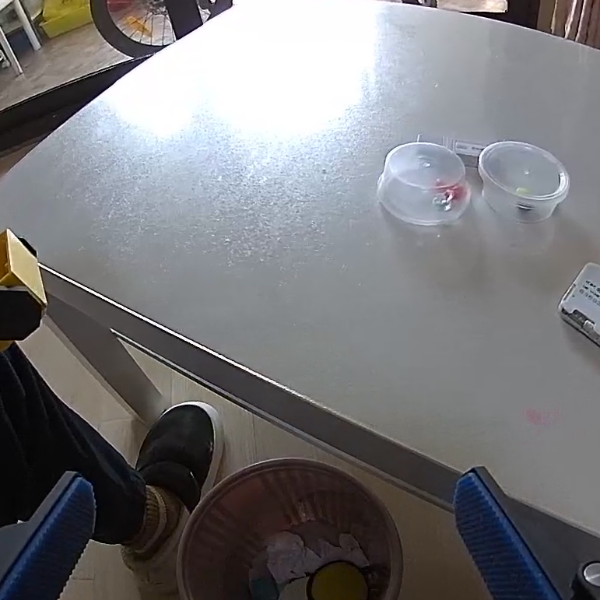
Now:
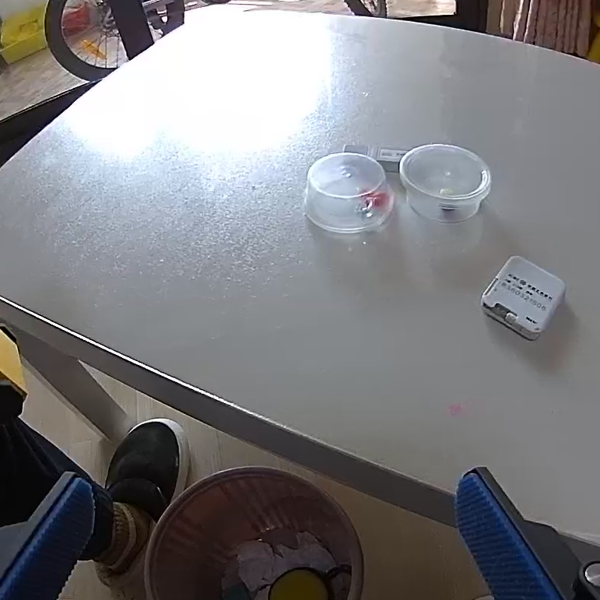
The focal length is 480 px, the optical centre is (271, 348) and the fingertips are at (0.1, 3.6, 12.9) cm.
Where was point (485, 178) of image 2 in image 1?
[563, 181]
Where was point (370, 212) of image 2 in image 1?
[448, 204]
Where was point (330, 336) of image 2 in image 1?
[407, 331]
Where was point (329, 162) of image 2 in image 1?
[406, 150]
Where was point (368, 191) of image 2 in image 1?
[447, 183]
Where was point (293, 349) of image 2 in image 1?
[369, 341]
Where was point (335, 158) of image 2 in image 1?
[411, 147]
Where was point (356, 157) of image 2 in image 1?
[435, 148]
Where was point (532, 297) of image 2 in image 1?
out of view
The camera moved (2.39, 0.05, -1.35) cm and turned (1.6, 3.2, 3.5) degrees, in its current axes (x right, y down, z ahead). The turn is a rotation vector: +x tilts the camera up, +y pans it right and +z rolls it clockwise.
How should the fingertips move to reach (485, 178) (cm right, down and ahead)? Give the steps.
Same point in image 1: (563, 181)
Lens distortion: too large to triangulate
Depth by eye ~ 26.8 cm
Right of the camera ~ 13.5 cm
Down from the camera ~ -10.7 cm
Offset = (right, down, depth) - fingertips = (13.5, -10.7, 26.8) - (0.1, 3.6, 12.9) = (13.4, -14.3, 13.9) cm
Between the fingers? no
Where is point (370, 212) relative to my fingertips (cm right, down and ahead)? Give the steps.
Same point in image 1: (448, 204)
Lens distortion: too large to triangulate
Depth by eye ~ 28.9 cm
Right of the camera ~ 6.2 cm
Down from the camera ~ -8.6 cm
Offset = (right, down, depth) - fingertips = (6.2, -8.6, 28.9) - (0.1, 3.6, 12.9) = (6.1, -12.2, 16.0) cm
Between the fingers? no
